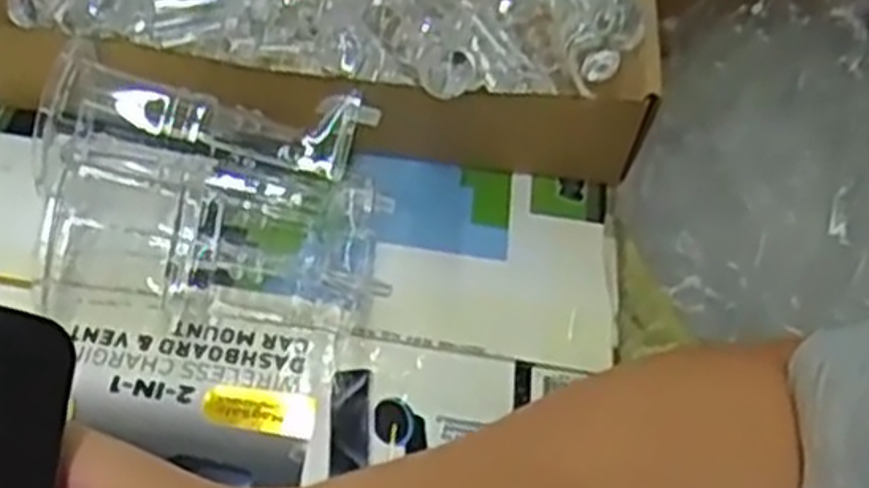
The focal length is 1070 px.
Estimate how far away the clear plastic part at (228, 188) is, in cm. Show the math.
Edge pixels: (38, 161), (377, 218)
True size ≈ 14.3 cm
Apparent size = √((377 − 38)² + (218 − 161)²) = 344 px
Distance from the camera = focal length × true size / apparent size = 1070 × 14.3 / 344 = 44.5 cm
